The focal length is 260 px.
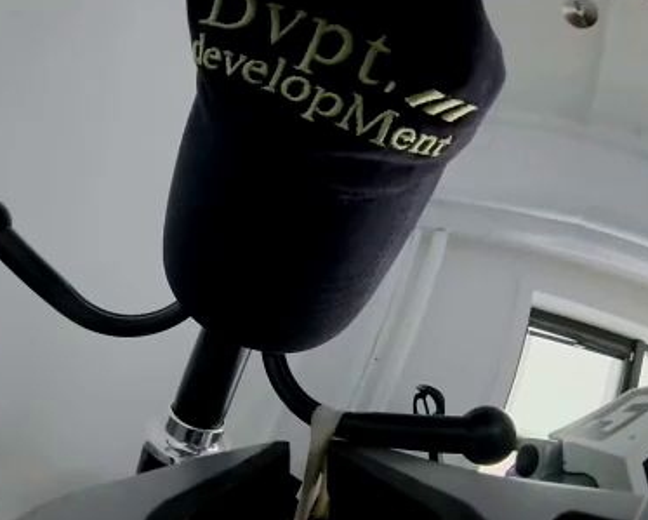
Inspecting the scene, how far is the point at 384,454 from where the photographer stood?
0.269ft

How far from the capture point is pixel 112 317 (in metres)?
0.10

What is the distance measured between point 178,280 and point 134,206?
656 millimetres

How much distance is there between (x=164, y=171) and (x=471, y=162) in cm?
176.1

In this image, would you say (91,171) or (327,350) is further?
(327,350)

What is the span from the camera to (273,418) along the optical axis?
3.986 feet

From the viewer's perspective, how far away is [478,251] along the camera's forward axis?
1535 millimetres

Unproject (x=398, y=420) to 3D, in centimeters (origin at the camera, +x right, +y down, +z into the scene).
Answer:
(3.2, 6.4, 9.3)

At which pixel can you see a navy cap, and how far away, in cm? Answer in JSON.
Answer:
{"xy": [327, 100], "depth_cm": 6.5}

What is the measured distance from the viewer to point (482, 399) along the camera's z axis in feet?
3.90

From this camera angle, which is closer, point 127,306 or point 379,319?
point 127,306

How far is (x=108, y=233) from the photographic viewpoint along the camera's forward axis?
538 millimetres

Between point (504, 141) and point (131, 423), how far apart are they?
2.53 meters

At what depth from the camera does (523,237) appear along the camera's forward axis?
1277 mm

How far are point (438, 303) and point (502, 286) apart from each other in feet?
1.36

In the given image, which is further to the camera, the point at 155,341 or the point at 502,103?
the point at 502,103

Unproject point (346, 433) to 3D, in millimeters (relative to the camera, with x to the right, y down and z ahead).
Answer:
(10, 72, 94)

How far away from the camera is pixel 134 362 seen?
0.61m
